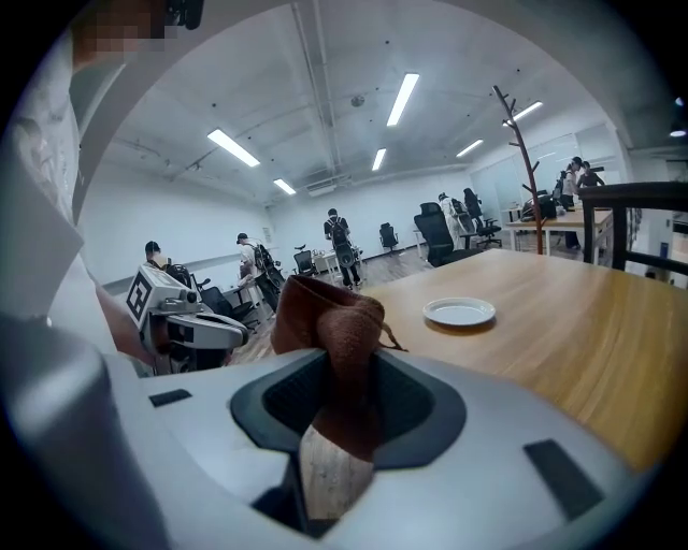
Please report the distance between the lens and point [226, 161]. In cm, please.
245.2

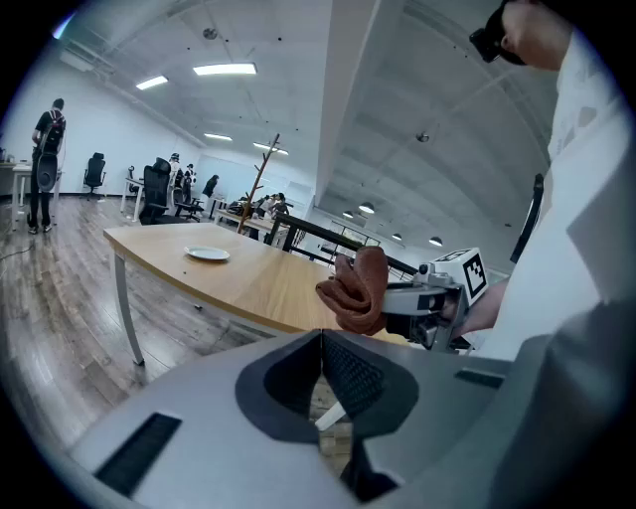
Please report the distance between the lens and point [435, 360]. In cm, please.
5.2

